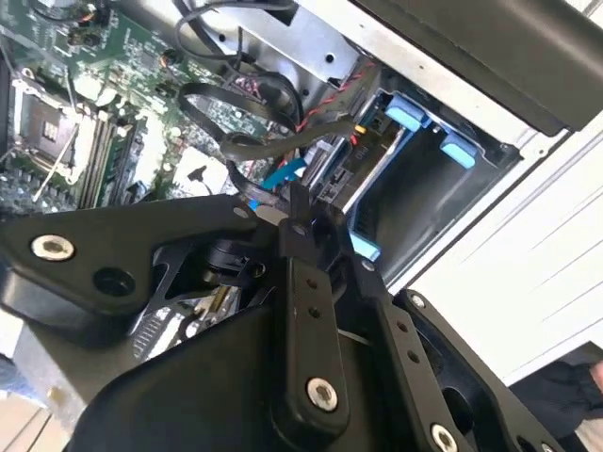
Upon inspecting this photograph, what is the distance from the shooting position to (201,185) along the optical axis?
365 millimetres

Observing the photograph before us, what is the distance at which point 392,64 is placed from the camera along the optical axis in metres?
0.15

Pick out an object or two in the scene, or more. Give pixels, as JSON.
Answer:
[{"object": "black wire", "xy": [284, 141]}]

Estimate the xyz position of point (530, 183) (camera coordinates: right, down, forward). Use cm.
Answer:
(19.9, -3.6, 31.9)

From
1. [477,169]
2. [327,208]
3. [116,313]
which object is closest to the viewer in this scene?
[116,313]

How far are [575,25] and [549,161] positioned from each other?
0.20 metres

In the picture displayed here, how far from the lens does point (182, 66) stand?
0.31 m

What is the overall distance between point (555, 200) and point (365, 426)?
33.1 centimetres

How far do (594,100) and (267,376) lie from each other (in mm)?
154

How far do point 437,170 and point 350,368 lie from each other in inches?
7.46

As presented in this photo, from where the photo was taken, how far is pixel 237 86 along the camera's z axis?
307 mm

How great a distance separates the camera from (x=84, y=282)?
0.216 feet

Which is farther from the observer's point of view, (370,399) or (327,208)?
(327,208)

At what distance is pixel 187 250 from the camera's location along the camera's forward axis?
9.3 centimetres

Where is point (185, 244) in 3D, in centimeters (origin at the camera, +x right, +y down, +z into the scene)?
(-2.8, 0.5, 9.1)

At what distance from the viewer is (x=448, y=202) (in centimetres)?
20.5

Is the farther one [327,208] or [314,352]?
[327,208]

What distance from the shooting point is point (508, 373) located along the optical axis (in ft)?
1.44
